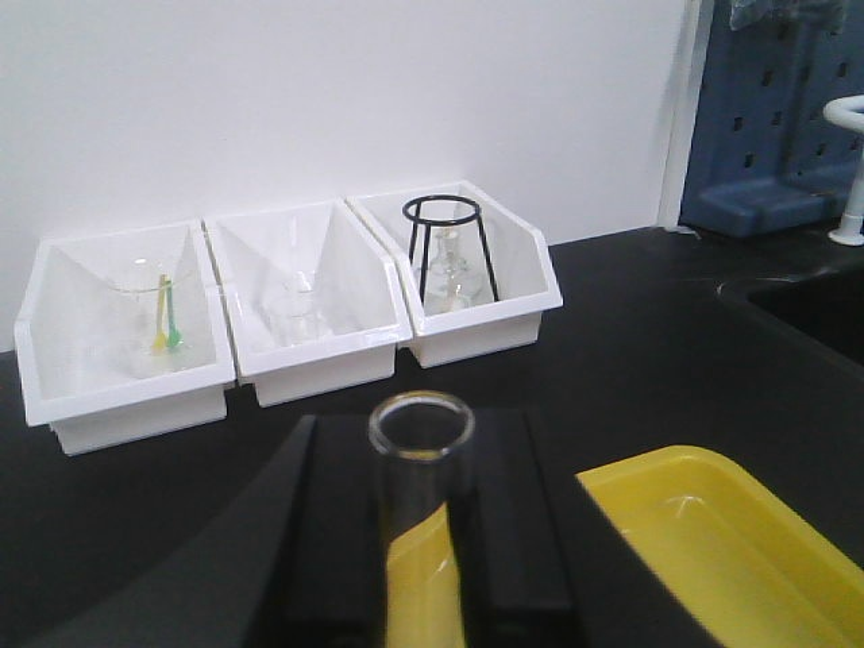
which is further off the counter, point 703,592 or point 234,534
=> Point 234,534
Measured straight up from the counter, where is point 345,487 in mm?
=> Around 301 millimeters
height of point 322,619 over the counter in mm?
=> Around 304 millimeters
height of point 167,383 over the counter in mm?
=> Around 64 millimeters
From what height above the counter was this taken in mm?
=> Around 368 millimeters
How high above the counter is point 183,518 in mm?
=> Around 0 millimeters
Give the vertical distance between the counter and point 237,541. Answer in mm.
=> Around 307 millimeters
